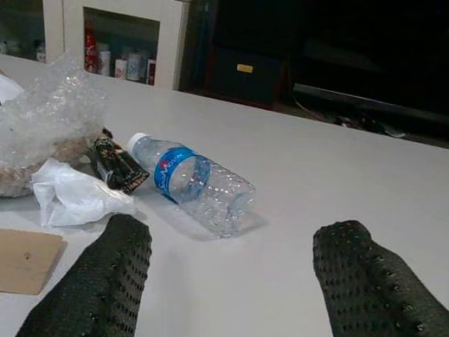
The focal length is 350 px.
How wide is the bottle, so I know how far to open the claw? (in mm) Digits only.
52
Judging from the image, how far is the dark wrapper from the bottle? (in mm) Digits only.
78
